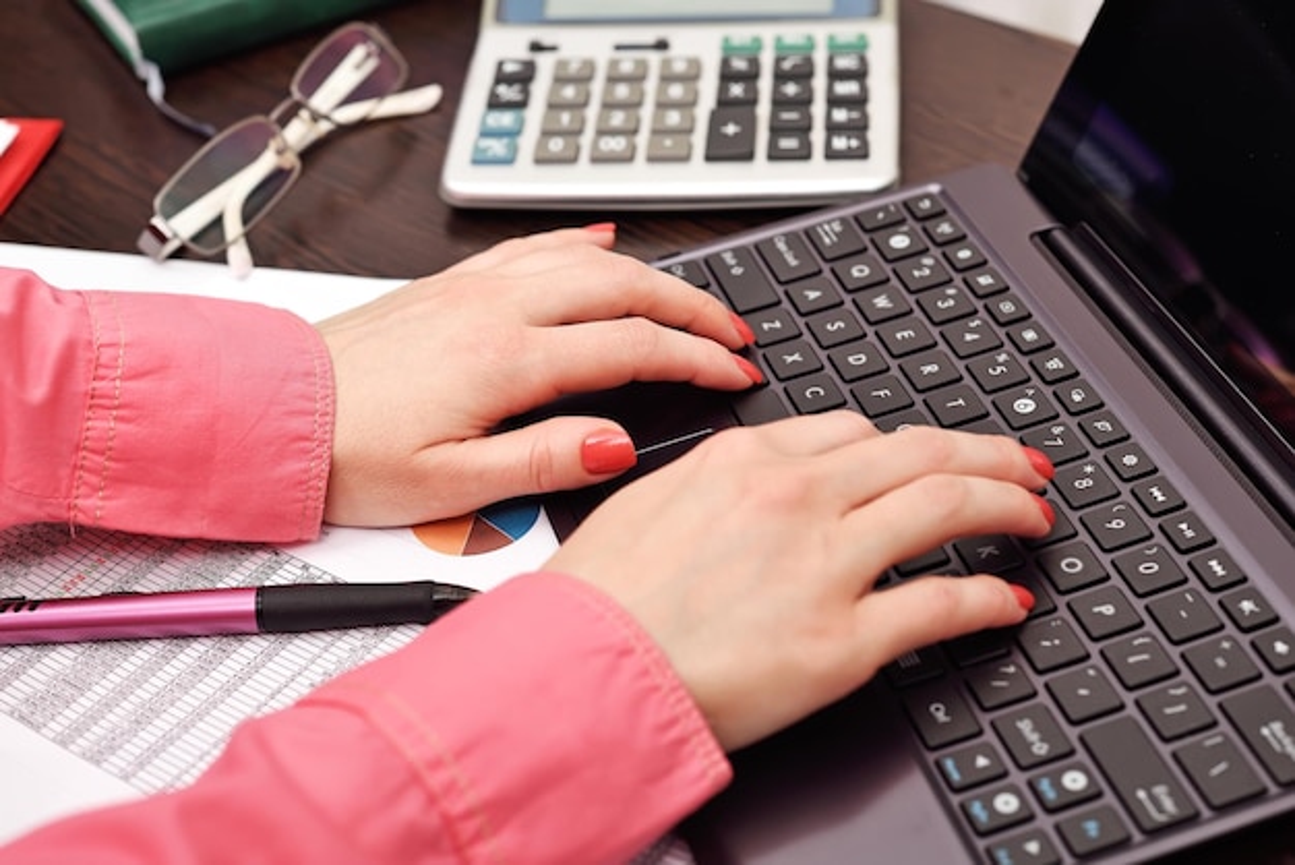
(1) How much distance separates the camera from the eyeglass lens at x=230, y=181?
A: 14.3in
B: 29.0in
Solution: B: 29.0in
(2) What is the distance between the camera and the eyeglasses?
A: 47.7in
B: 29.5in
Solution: B: 29.5in
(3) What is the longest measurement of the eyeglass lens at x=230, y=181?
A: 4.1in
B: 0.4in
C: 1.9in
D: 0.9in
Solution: C: 1.9in
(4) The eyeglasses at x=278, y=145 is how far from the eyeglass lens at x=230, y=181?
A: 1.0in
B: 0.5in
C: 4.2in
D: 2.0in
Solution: A: 1.0in
